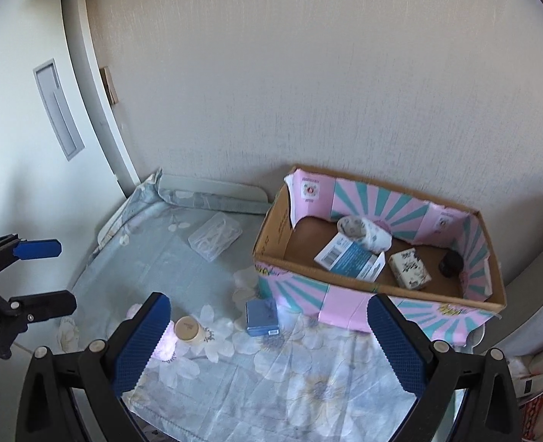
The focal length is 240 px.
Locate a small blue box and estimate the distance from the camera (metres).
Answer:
(262,316), 0.264 metres

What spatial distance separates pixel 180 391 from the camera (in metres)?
0.223

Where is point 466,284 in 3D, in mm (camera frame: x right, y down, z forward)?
(302, 94, 262)

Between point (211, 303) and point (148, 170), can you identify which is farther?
point (148, 170)

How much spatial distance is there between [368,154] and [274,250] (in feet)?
0.617

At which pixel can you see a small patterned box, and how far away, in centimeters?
[409,268], 29.9 centimeters

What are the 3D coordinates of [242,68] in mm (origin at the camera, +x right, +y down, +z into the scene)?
(-38, -208, 272)

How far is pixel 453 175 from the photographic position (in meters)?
0.269

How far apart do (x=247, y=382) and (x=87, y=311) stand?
0.299 meters

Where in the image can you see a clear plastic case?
(214, 236)

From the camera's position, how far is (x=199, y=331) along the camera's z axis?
0.860 ft

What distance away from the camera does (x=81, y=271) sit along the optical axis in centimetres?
36.0

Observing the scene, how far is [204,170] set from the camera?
429mm

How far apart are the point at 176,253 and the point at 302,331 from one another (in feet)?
0.796

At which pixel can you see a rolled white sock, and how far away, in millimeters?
(363, 232), 322 millimeters

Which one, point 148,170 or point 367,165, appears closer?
point 367,165

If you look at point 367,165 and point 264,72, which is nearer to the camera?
point 264,72

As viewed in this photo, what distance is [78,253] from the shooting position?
35.1 cm

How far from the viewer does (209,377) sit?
239 millimetres

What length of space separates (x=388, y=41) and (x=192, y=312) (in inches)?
17.07

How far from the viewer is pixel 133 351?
0.216 feet
